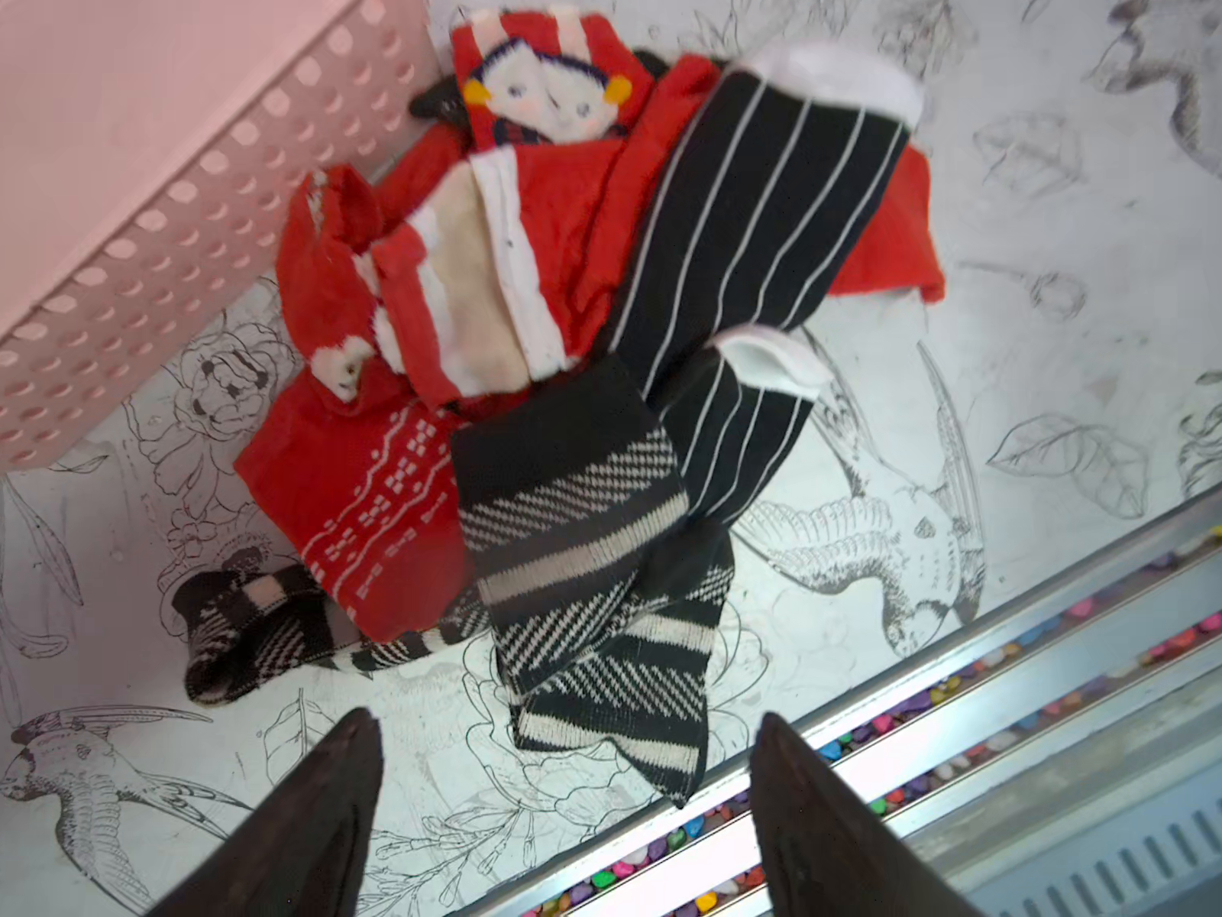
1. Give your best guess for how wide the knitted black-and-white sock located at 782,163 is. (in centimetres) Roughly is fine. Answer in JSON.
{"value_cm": 7}
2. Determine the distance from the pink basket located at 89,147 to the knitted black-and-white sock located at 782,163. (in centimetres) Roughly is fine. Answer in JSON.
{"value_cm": 32}
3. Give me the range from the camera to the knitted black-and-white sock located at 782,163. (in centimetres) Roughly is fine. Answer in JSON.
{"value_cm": 17}
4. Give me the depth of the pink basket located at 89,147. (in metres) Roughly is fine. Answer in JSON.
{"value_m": 0.25}
